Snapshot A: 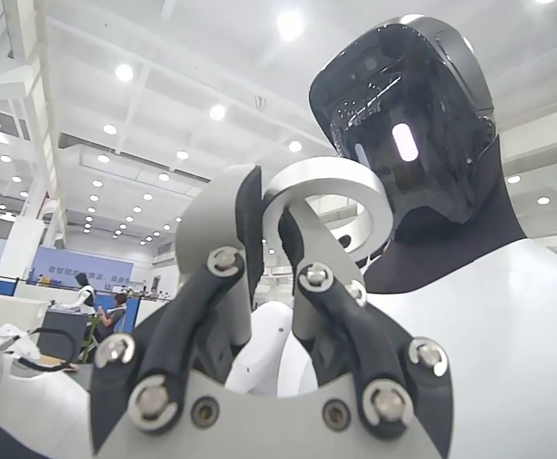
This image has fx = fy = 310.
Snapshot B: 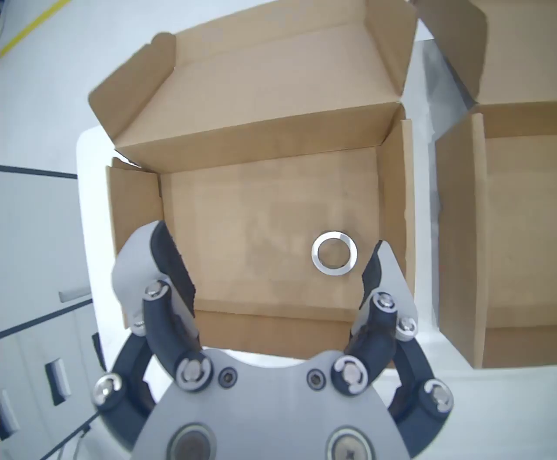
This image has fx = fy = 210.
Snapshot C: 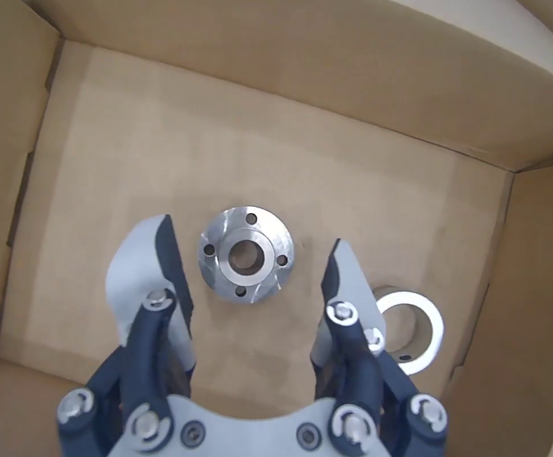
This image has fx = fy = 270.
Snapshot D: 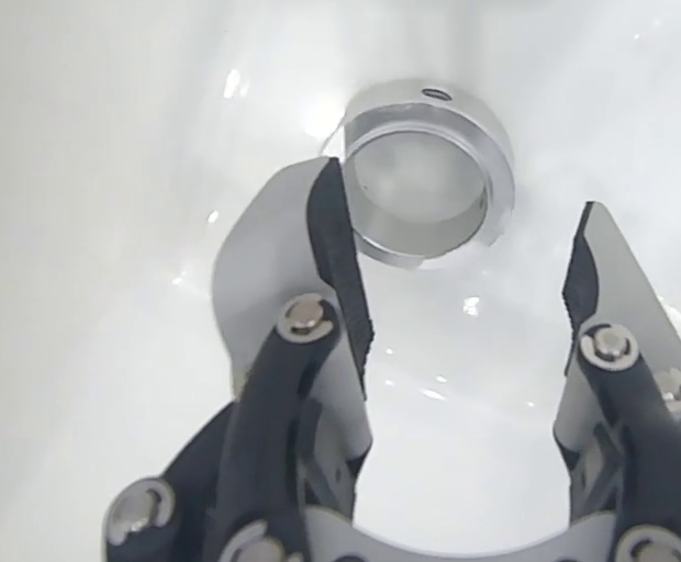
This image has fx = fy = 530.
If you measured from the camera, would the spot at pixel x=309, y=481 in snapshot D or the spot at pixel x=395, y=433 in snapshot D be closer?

The spot at pixel x=309, y=481 in snapshot D

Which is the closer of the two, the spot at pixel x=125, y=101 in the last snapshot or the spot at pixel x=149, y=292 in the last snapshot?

The spot at pixel x=125, y=101 in the last snapshot

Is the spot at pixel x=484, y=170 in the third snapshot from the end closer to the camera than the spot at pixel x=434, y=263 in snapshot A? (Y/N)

Y

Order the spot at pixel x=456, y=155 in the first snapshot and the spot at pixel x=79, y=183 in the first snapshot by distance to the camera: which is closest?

The spot at pixel x=456, y=155 in the first snapshot

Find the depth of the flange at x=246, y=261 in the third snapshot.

16 centimetres

